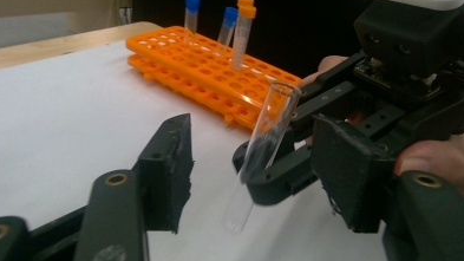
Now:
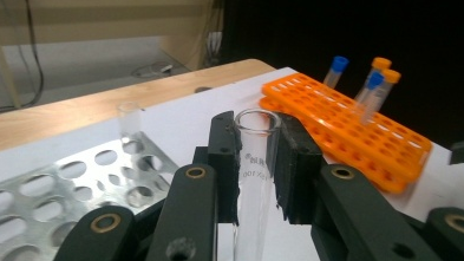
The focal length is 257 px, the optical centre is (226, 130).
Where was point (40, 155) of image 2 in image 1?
out of view
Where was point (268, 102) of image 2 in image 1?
[138, 59]
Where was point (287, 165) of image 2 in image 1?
on the gripper
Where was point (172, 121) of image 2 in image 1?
[6, 88]
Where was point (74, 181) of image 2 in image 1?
out of view
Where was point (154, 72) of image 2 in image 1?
hidden
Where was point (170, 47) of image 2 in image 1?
[80, 28]
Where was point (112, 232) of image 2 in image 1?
on the gripper
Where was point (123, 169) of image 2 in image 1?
out of view
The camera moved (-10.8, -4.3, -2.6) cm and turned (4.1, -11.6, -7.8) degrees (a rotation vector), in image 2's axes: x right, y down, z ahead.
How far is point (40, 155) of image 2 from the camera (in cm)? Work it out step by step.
Same point in image 1: out of view, so can't triangulate
Depth by eye ≈ 27.9 cm
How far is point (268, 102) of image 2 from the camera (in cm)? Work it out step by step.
Same point in image 1: (138, 59)
Lens distortion: small
Without the rotation = (138, 59) rotated by (-4.1, 11.6, 7.8) degrees = (202, 74)
Disparity in x = 202 − 268 = -66 px
Pixels from centre = 202 − 226 = -24 px
Depth = (focal length × move right − pixels from centre × move ahead) ÷ disparity = (257 × (-10.8) − (-24) × (-2.6)) ÷ (-66) = (-2775.6 − 62.4) ÷ (-66) = -2838 ÷ (-66) = 43.0 cm
